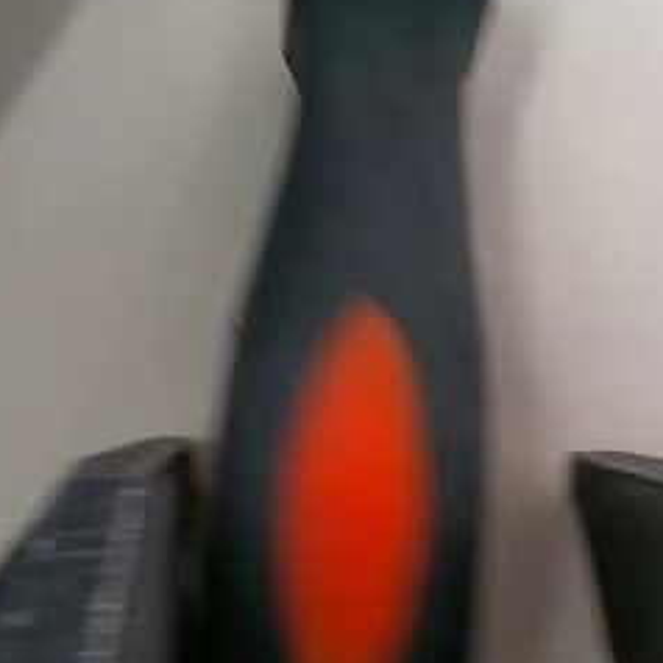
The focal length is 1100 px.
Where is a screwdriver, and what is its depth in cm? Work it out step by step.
Position in the image: (352, 449)
Endpoints: (246, 303), (479, 327)
Size in pixels = sqrt((479 - 246)^2 + (327 - 303)^2) = 234 px
Real size ≈ 2.1 cm
Depth = focal length * real size / size in pixels = 1100 * 2.1 / 234 = 9.9 cm
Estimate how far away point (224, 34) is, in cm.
11.2
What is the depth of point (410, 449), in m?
0.093
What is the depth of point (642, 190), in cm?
10.8
